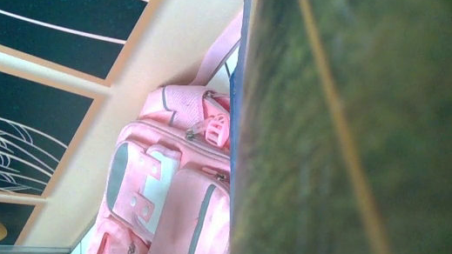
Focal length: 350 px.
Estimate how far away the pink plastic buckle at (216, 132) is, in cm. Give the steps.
True size ~ 3.4 cm
Edges: (212, 143), (225, 115)
Size in the image = sqrt((225 - 212)**2 + (143 - 115)**2) = 31 px
Distance = focal length * true size / size in the image = 350 * 3.4 / 31 = 38.4 cm
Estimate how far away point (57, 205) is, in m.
0.732
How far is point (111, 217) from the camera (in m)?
0.517
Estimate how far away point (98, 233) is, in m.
0.534
